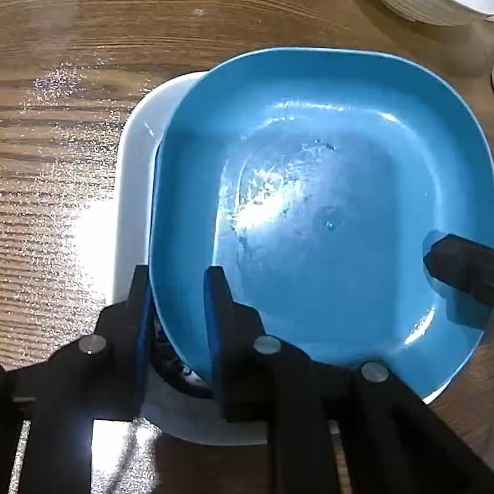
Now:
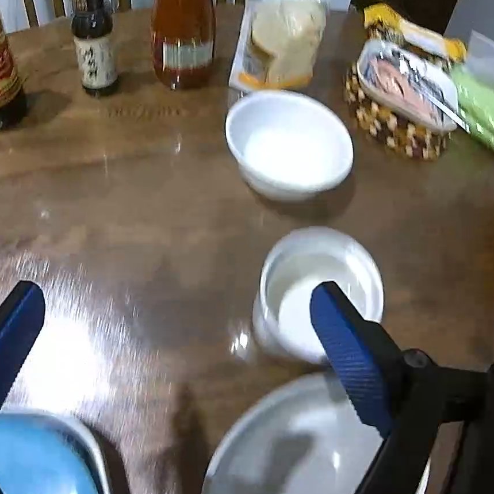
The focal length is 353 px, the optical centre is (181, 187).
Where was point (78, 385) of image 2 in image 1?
hidden
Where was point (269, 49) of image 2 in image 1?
out of view
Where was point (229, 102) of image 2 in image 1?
out of view
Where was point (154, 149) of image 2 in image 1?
out of view
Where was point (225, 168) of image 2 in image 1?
out of view
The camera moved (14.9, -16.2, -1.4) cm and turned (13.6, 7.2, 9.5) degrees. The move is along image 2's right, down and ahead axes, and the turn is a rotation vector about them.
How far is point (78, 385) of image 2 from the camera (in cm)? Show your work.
In image 1: hidden, so can't triangulate
Depth by eye ≈ 21.3 cm
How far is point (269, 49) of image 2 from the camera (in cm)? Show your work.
In image 1: out of view, so can't triangulate
Depth by eye ≈ 34.7 cm
